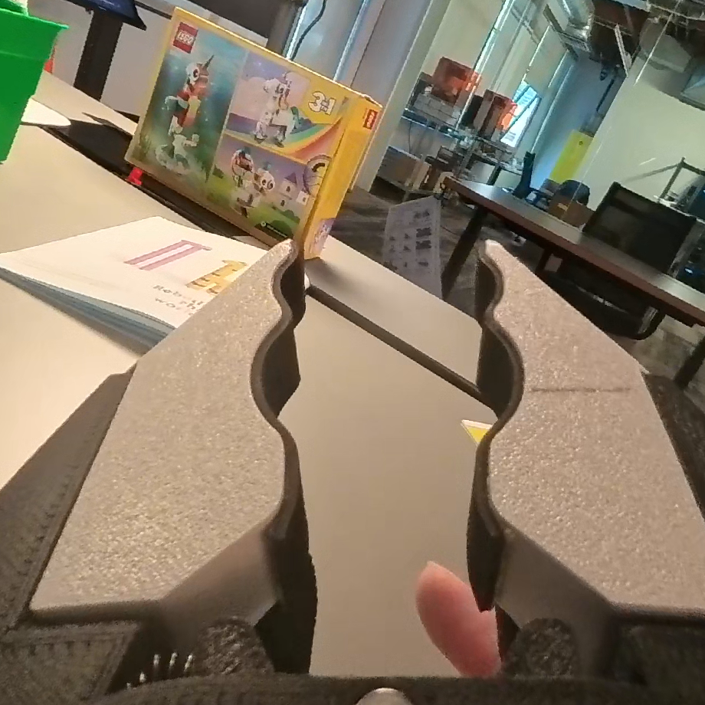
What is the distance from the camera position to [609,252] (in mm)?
2402

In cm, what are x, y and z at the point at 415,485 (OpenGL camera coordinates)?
(3.0, -5.9, -28.8)

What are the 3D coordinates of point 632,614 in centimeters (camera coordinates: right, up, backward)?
(2.9, -2.6, -6.3)

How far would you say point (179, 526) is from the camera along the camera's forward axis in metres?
0.075

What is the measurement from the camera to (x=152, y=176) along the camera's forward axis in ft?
1.797

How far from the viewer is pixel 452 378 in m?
0.429

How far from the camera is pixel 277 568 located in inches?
2.97

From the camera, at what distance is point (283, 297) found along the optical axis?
0.117m

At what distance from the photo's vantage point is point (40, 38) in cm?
39.2

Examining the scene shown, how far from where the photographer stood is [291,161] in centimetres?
48.9

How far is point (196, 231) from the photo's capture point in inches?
18.02
